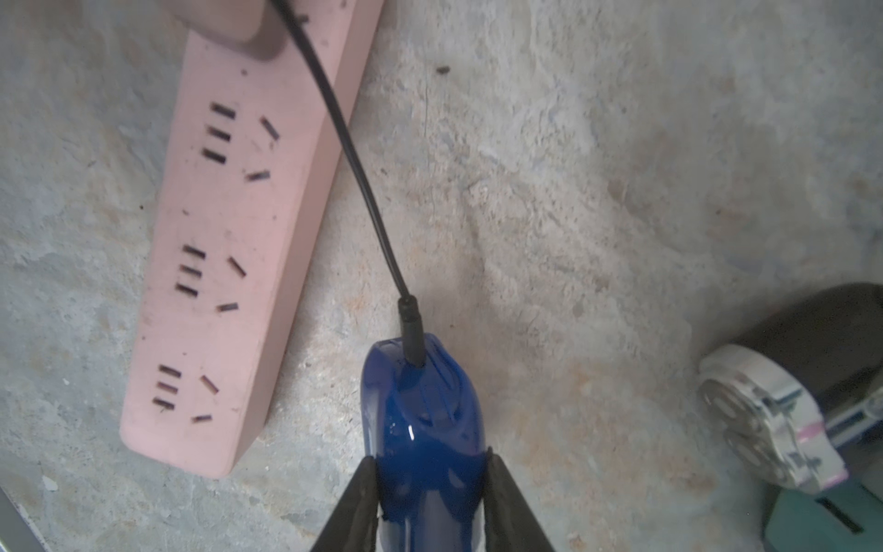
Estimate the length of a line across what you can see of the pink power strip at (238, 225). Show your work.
Physical size ≈ 13.9 cm
Endpoints: (193, 472), (270, 59)
Apparent size = √((270 − 193)² + (472 − 59)²) = 420 px
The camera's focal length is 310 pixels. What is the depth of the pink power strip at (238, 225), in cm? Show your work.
Distance = focal length × physical size / apparent size = 310 × 13.9 / 420 = 10.3 cm
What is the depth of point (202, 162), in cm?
9.9
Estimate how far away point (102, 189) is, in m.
0.13
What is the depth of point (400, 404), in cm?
8.7
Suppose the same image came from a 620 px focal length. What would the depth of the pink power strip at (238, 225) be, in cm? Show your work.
Distance = focal length × physical size / apparent size = 620 × 13.9 / 420 = 20.5 cm
